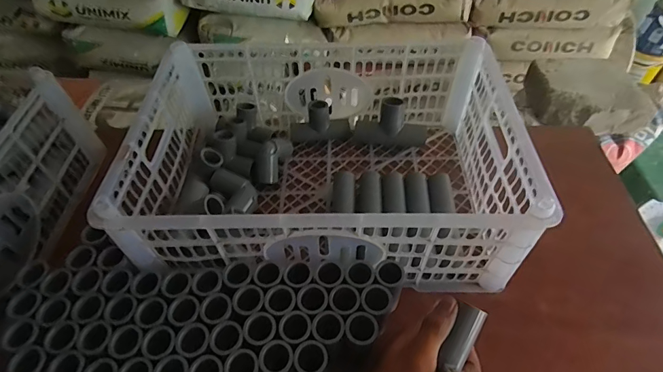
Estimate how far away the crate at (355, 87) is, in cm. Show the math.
Endpoints: (86, 212), (564, 212)
Actual span ≈ 56.6 cm
Span in pixels = 564 − 86 = 478 px
Focal length ≈ 380 px
Distance = focal length × actual span / span in pixels = 380 × 56.6 / 478 = 45.0 cm
